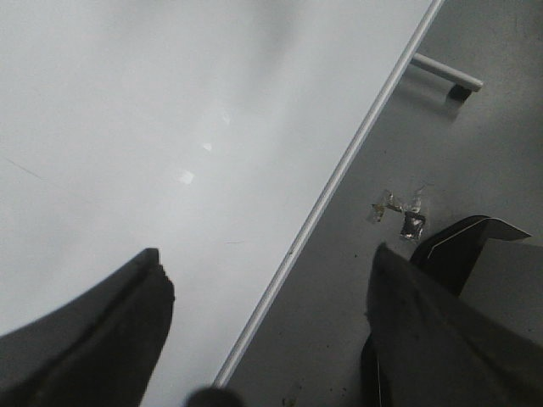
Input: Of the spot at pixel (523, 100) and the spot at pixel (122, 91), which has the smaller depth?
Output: the spot at pixel (122, 91)
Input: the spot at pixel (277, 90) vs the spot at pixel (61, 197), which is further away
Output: the spot at pixel (277, 90)
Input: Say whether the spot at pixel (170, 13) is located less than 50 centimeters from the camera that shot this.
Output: yes
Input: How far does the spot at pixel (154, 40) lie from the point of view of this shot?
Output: approx. 26.9 centimeters
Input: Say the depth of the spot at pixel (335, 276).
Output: approx. 109.2 centimeters
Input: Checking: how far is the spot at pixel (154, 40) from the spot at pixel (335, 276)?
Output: approx. 92.0 centimeters
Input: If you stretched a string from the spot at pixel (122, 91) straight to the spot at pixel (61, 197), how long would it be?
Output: approx. 7.6 centimeters
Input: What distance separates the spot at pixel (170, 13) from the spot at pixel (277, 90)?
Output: approx. 11.1 centimeters
